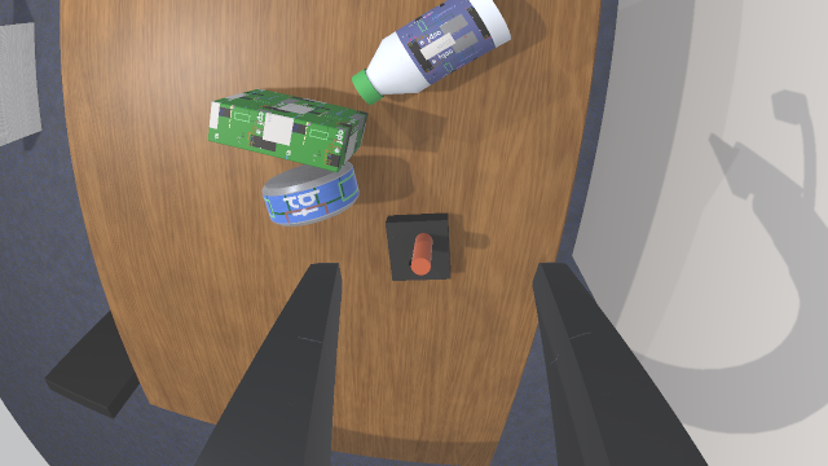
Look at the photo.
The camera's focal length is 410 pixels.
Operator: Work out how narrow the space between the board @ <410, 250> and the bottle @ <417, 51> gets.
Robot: roughly 115 millimetres
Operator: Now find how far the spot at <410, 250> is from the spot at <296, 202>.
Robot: roughly 131 millimetres
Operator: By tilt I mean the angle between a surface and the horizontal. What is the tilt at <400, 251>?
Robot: roughly 0 degrees
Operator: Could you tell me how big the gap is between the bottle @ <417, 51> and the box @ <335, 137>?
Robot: roughly 13 millimetres
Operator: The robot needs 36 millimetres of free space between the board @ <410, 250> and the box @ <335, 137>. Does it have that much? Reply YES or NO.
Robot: YES
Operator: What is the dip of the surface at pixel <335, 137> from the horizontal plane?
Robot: roughly 1 degree
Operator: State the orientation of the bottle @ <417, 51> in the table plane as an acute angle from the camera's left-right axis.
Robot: roughly 32 degrees
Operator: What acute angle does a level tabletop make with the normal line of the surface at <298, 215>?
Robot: roughly 88 degrees
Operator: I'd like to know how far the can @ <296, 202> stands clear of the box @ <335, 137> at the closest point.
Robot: roughly 8 millimetres
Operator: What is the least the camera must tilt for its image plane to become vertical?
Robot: roughly 64 degrees
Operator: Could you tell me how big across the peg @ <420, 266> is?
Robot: roughly 17 millimetres
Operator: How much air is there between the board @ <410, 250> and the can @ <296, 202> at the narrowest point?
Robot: roughly 41 millimetres
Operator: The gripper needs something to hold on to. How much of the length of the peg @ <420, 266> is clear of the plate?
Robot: roughly 50 millimetres
